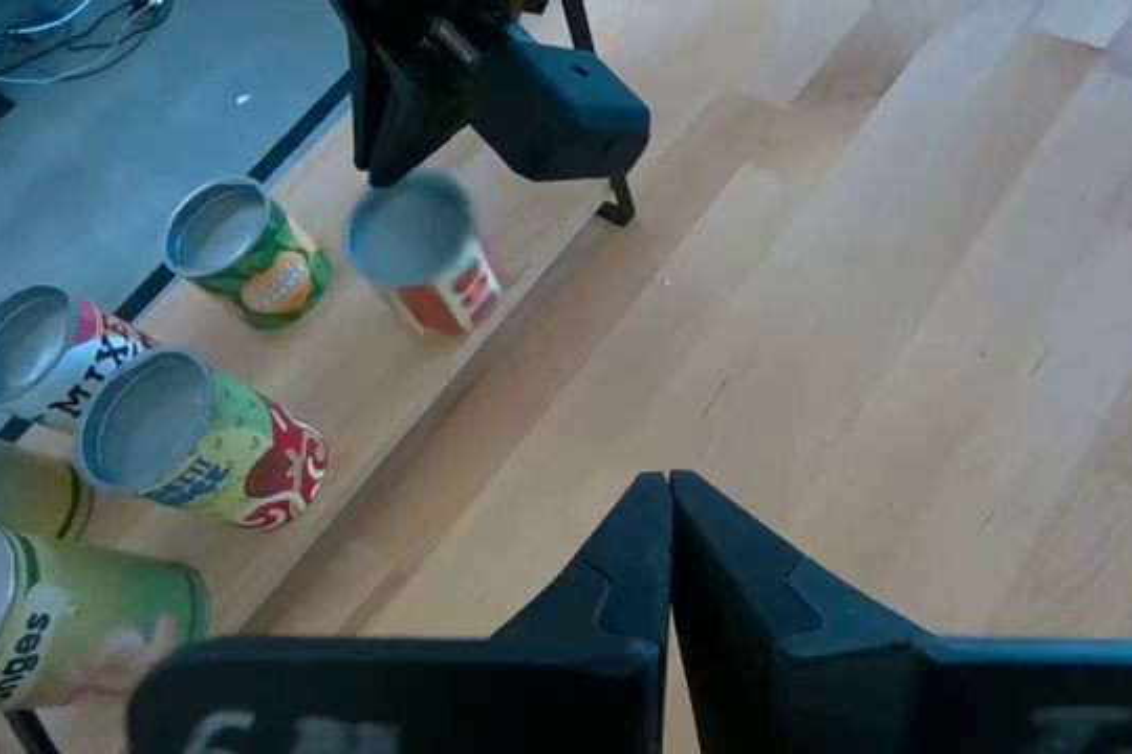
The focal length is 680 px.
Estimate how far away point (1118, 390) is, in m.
0.33
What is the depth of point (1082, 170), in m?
0.38
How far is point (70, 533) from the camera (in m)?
0.36
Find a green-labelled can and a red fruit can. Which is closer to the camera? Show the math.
Green-labelled can: pixel (53, 616), depth ≈ 25.8 cm
Red fruit can: pixel (416, 248), depth ≈ 32.5 cm
Comparison: 25.8 < 32.5
Closer to the camera: green-labelled can
